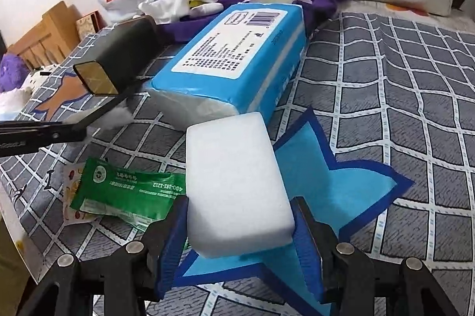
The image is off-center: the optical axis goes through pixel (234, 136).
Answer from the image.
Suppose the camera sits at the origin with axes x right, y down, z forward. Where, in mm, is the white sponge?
(-1, 32, 104)
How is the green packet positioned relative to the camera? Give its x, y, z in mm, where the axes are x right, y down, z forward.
(-78, 45, 174)
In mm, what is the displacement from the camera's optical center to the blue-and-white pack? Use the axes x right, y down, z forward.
(-3, -52, 168)
